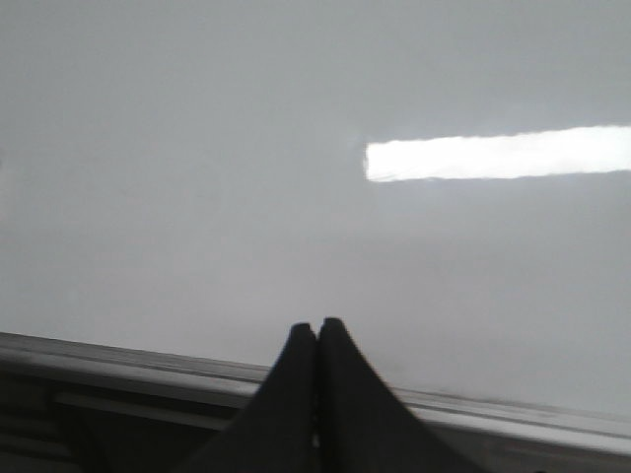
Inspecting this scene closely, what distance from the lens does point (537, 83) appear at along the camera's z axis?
0.33 m

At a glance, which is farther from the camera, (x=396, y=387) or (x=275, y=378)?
(x=396, y=387)

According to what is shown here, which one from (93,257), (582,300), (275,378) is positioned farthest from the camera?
(93,257)

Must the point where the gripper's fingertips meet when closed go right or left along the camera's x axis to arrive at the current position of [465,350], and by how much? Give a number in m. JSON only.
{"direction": "right", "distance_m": 0.089}

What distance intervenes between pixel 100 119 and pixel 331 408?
1.294 ft

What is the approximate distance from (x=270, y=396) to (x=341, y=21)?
1.162 feet

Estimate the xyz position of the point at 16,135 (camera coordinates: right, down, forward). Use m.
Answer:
(-0.264, -0.079, 0.423)

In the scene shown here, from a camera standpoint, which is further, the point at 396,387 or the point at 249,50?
the point at 249,50

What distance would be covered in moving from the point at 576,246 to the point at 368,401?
0.873 feet

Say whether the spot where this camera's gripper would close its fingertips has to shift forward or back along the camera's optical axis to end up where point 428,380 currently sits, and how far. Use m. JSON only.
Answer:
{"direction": "forward", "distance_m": 0.179}

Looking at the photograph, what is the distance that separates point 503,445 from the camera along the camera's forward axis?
28.7 centimetres

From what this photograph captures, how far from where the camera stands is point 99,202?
0.38 metres

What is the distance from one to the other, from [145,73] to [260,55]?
0.10 m

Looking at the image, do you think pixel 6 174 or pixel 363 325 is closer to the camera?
pixel 363 325

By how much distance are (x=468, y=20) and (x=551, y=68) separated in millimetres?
69

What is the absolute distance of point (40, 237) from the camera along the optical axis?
0.39 m

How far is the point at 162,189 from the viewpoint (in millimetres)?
375

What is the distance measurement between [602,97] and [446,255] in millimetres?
146

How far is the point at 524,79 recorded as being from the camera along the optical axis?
0.33 m

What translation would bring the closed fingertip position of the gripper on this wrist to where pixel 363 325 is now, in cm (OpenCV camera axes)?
(2.8, 3.3, 19.6)

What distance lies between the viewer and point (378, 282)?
12.53 inches

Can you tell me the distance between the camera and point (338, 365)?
0.297 ft

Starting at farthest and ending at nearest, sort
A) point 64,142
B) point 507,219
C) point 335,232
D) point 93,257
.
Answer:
point 64,142 > point 93,257 > point 335,232 > point 507,219

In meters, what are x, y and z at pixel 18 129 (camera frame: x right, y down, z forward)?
(-0.263, -0.084, 0.425)

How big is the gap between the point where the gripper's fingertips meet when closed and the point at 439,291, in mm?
205

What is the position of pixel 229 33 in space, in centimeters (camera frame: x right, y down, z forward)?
(-7.5, -15.9, 40.1)

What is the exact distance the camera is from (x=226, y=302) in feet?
1.11
